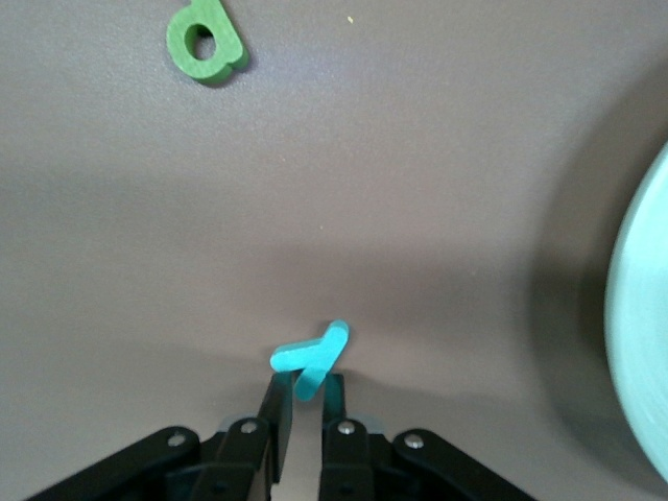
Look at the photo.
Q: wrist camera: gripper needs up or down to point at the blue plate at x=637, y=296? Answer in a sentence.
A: That's a move up.
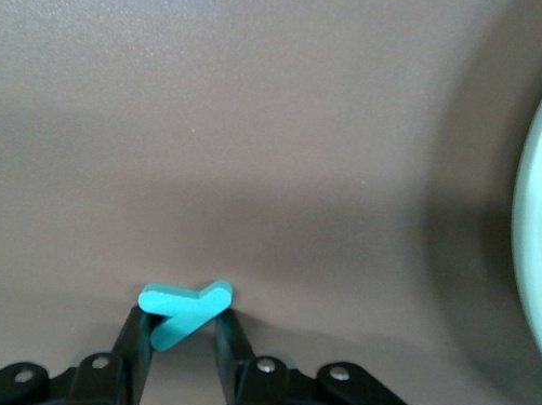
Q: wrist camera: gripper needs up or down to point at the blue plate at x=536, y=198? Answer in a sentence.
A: That's a move up.
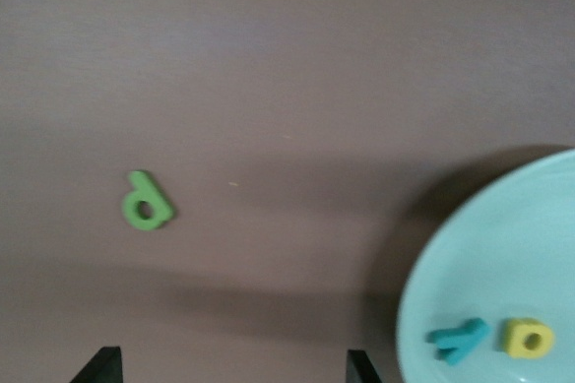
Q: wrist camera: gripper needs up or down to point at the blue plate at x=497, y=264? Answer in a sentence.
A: That's a move up.
